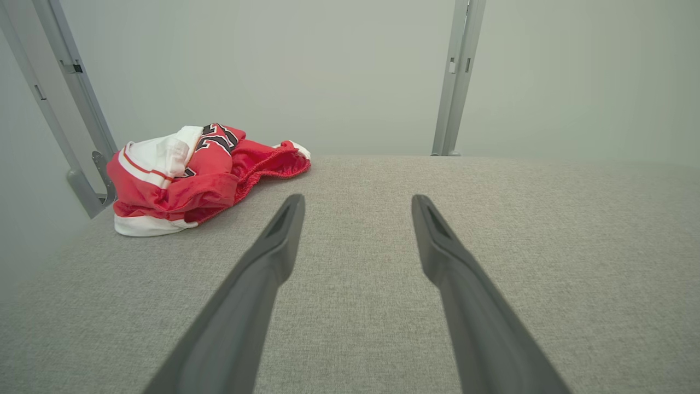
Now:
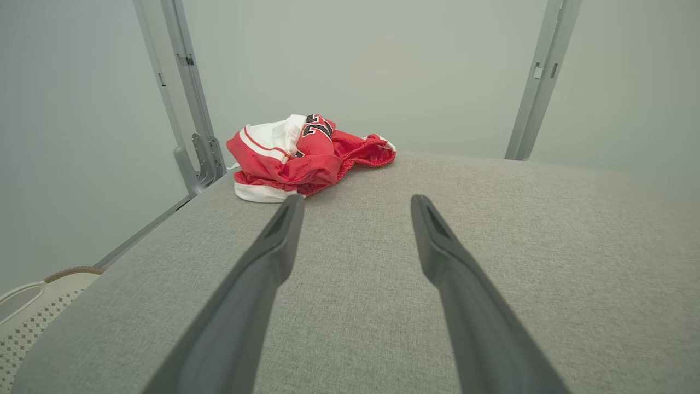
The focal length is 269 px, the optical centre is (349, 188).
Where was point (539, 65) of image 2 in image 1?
[453, 60]
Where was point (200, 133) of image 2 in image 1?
[101, 151]
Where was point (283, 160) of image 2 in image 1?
[162, 184]
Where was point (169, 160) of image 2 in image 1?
[62, 186]
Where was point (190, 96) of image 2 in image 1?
[83, 108]
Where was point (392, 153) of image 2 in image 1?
[306, 161]
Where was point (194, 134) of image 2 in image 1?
[95, 152]
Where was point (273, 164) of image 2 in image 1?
[149, 191]
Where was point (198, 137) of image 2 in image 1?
[99, 155]
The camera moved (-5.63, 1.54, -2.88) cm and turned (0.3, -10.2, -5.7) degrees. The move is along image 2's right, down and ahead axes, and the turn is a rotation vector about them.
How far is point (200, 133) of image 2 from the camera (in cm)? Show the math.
Match in image 1: (101, 151)
Lens distortion: too large to triangulate
Estimated depth ≈ 86.3 cm
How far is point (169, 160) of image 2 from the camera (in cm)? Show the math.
Match in image 1: (62, 186)
Lens distortion: too large to triangulate
Estimated depth ≈ 75.2 cm
